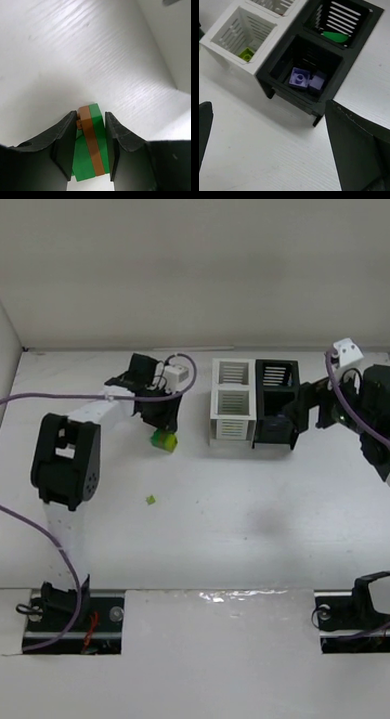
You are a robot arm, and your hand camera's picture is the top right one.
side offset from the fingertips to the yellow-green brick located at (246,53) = left: 5.2 centimetres
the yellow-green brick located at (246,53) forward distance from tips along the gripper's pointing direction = 22.0 centimetres
